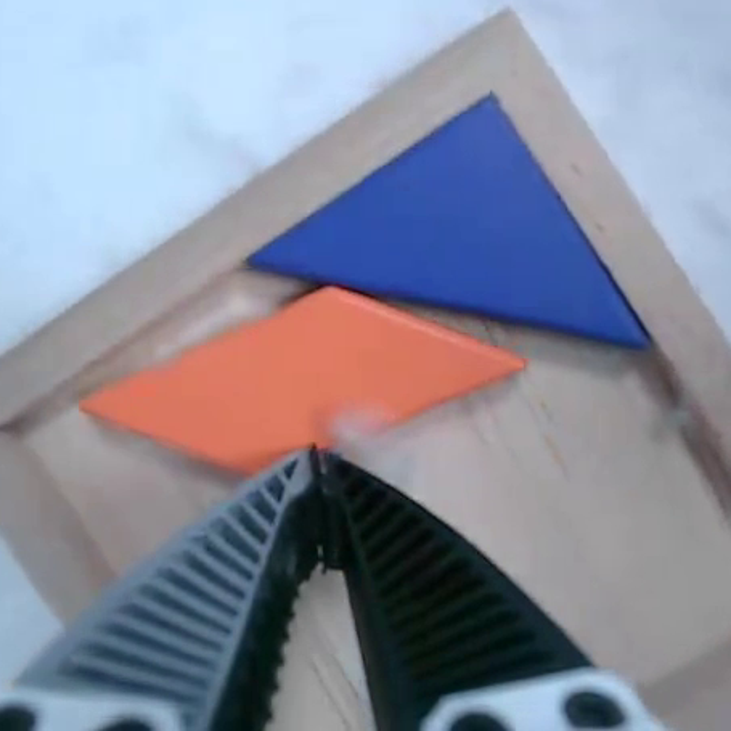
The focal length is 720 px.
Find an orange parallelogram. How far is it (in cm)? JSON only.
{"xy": [296, 379], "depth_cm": 12.1}
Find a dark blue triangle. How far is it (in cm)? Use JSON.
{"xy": [466, 225], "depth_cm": 11.6}
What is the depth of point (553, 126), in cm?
11.4
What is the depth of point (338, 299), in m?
0.118
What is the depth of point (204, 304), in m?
0.123
